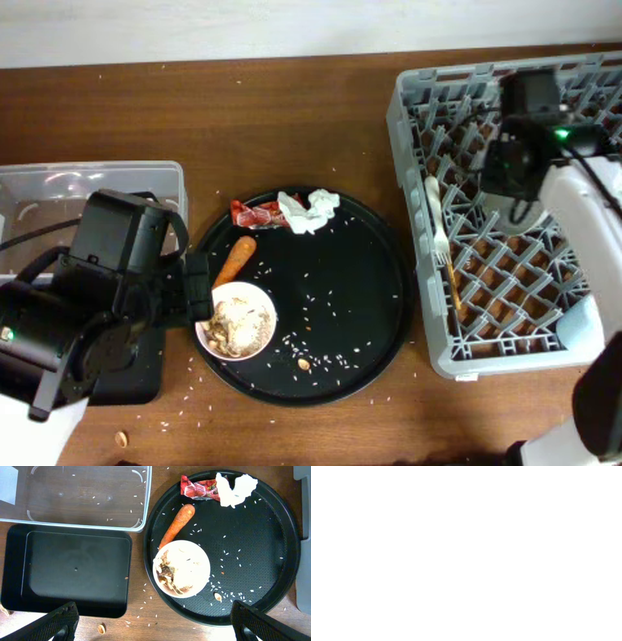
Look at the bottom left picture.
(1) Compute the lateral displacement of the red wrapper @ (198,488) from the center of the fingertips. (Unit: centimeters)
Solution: Right: 9.8 centimeters.
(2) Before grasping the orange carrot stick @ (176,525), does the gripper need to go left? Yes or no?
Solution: No.
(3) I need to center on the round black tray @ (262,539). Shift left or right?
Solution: Right.
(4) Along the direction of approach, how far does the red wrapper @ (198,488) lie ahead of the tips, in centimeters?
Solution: About 31.9 centimeters.
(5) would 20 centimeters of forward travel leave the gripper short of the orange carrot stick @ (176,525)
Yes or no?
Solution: Yes.
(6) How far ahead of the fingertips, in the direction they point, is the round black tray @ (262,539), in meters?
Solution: About 0.285 meters.
